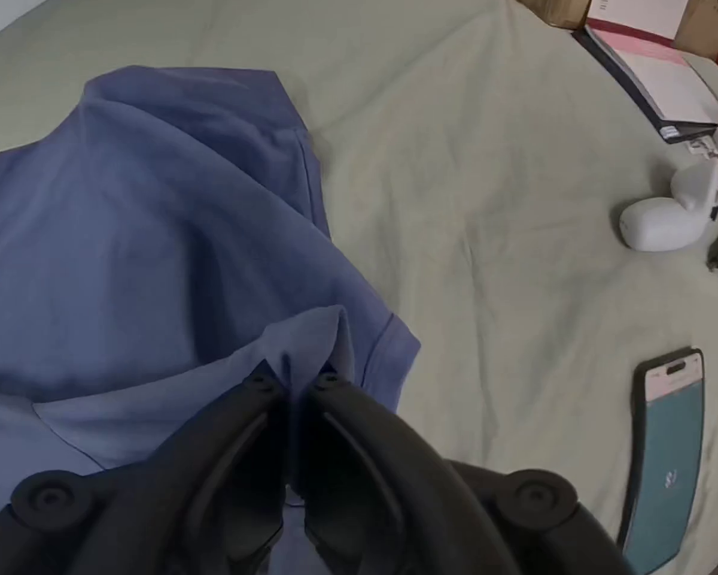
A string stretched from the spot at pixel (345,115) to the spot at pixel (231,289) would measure 5.5 inches.
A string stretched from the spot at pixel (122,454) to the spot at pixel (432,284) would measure 7.8 inches.
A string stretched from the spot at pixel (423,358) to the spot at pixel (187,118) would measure 8.2 inches.
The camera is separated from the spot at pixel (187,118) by 7.4 inches.
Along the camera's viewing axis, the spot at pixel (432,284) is 7.2 inches out.
